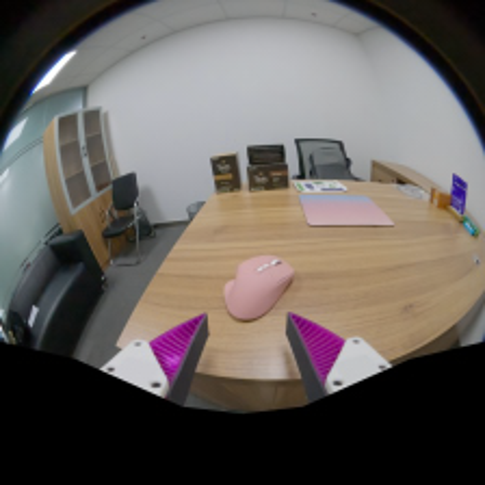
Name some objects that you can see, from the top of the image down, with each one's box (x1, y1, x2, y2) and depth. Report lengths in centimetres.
black chair: [294, 139, 359, 180], 121.8 cm
black box: [247, 145, 286, 165], 62.5 cm
black box: [210, 154, 240, 193], 66.0 cm
black box: [247, 165, 288, 191], 65.3 cm
black chair: [102, 173, 156, 266], 172.5 cm
white paper: [294, 180, 346, 193], 69.7 cm
pink mouse pad: [299, 195, 394, 225], 50.0 cm
trash bin: [186, 201, 206, 221], 200.4 cm
pink computer mouse: [225, 255, 294, 320], 25.6 cm

